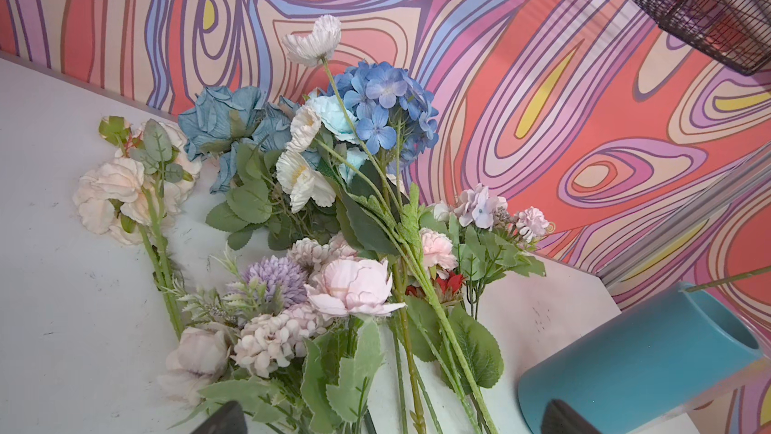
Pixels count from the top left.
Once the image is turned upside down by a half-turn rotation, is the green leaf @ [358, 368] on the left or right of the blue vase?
right
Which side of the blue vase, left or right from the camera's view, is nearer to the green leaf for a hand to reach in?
left
